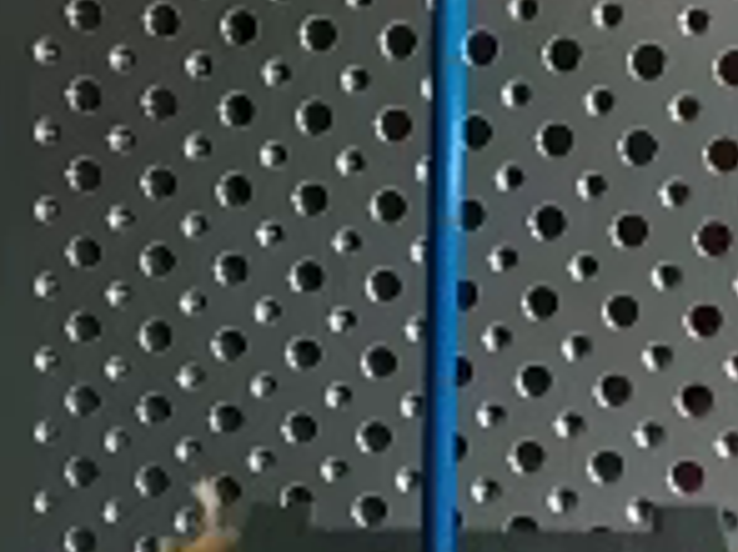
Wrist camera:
point 77,92 depth value = 15 inches
point 539,132 camera distance = 14 inches
point 358,203 to point 655,117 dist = 3 inches
